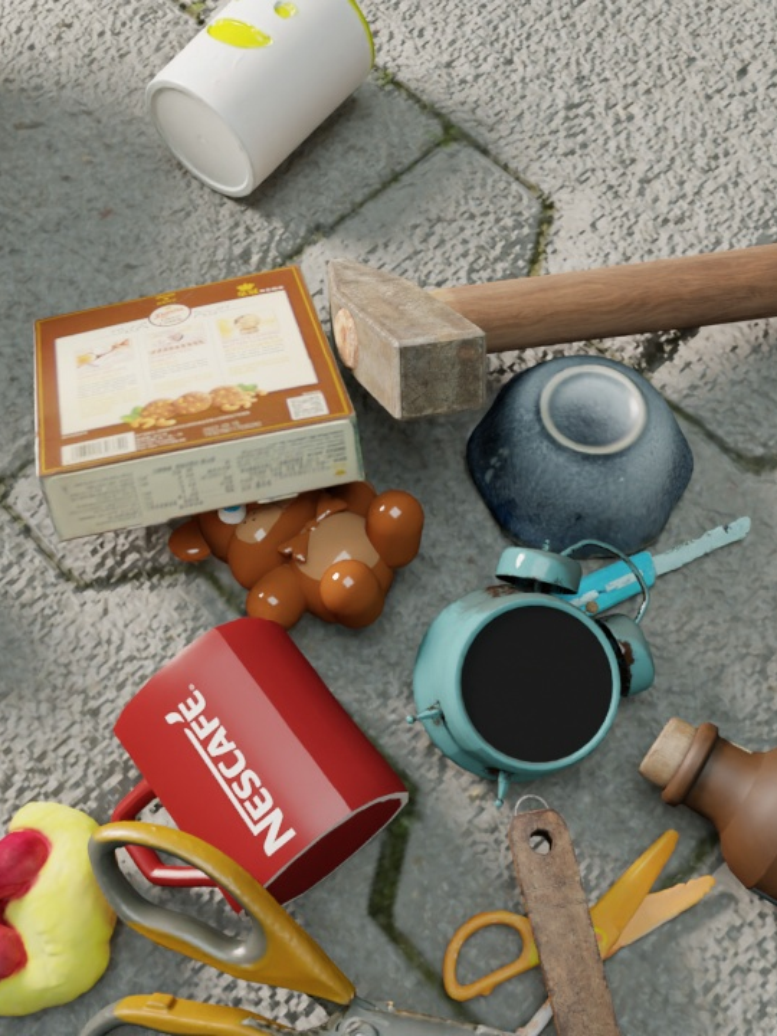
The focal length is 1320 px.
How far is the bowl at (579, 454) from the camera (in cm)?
63.9
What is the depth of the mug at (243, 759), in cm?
56.8
